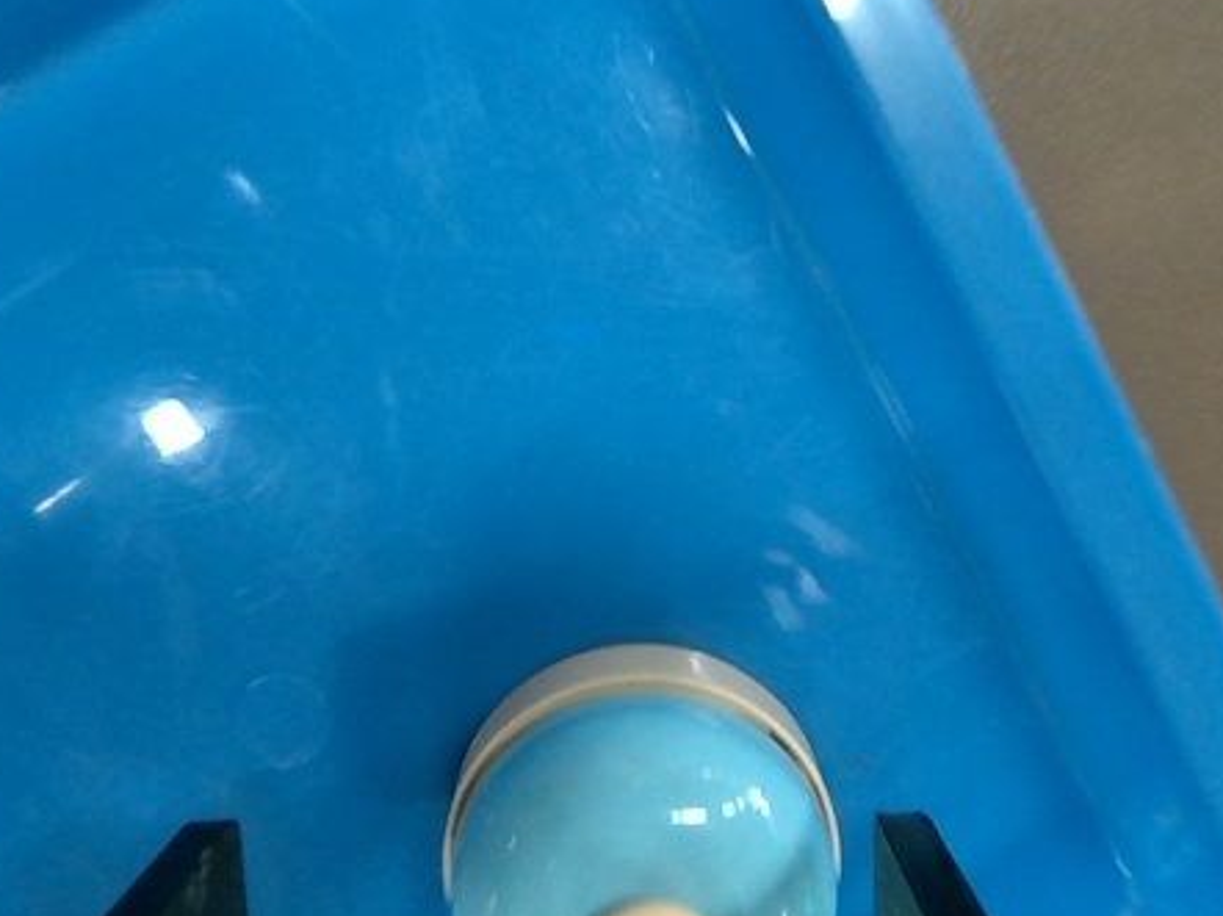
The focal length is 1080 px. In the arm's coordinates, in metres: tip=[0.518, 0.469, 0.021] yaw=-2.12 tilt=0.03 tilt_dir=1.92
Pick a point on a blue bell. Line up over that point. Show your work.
Blue bell: pixel (643, 850)
Where the gripper would land: (558, 836)
Error right in the image ~ 0.013 m
Error up in the image ~ 0.008 m
Image right, in the arm's axes = (cos(yaw), sin(yaw)) = (cos(-2.12), sin(-2.12)) = (-0.522, -0.853)
Image up, in the arm's axes = (-sin(yaw), cos(yaw)) = (0.853, -0.522)
Move = error right * image right + error up * image up = 0.013 * (-0.522, -0.853) + 0.008 * (0.853, -0.522) = (0.000, -0.015) m
Goal = tip + move = (0.518, 0.469) + (0.000, -0.015) = (0.518, 0.454) m
Distance to move = sqrt(0.000**2 + (-0.015)**2) = 0.015 m
Lined up already (within 0.02 m)? 0.015 < 0.02, so yes
